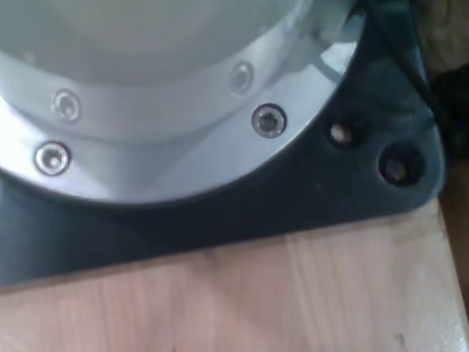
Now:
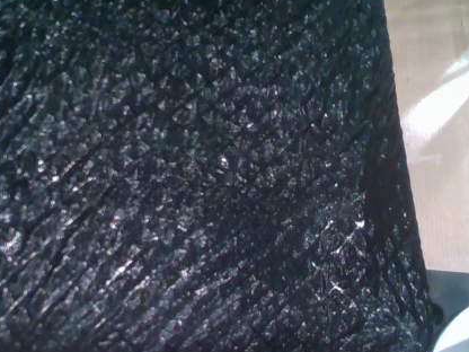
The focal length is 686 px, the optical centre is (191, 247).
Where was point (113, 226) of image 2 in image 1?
out of view
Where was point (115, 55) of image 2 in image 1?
out of view
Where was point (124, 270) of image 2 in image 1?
out of view
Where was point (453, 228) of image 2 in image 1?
out of view
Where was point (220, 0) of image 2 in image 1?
out of view
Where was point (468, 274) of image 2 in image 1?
out of view
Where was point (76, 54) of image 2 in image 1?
out of view
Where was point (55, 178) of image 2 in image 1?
out of view
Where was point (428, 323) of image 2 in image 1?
out of view
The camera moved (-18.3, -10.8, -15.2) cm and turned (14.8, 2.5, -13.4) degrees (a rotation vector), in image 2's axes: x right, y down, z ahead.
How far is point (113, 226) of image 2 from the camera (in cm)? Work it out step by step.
In image 1: out of view, so can't triangulate
Depth ~ 25.2 cm
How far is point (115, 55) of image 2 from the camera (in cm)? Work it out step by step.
In image 1: out of view, so can't triangulate
Depth ~ 28.6 cm
